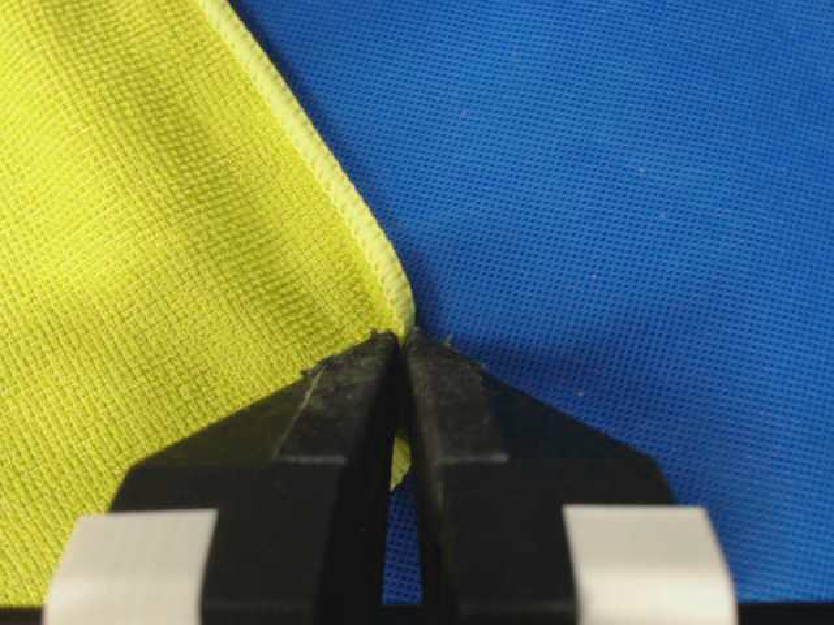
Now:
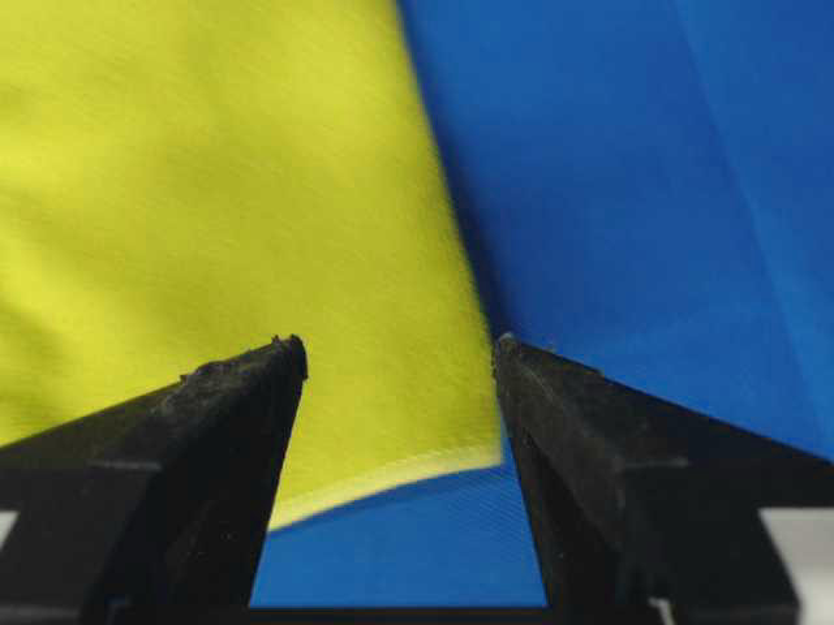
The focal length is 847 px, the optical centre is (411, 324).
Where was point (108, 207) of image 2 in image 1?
out of view
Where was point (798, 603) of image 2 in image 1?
on the gripper
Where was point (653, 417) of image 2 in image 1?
on the gripper
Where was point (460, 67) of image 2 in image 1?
out of view
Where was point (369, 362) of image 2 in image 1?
out of view
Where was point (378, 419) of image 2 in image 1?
out of view
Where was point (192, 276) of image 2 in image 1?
out of view
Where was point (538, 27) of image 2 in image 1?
out of view
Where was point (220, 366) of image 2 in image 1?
on the gripper
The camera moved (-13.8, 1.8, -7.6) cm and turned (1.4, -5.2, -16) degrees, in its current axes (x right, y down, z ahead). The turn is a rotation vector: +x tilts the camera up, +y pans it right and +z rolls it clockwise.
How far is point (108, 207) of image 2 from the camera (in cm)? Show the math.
In image 1: out of view, so can't triangulate
Depth ≈ 24.9 cm
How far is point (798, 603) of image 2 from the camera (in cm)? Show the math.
In image 1: it moves with the camera, so can't triangulate
Depth ≈ 7.9 cm
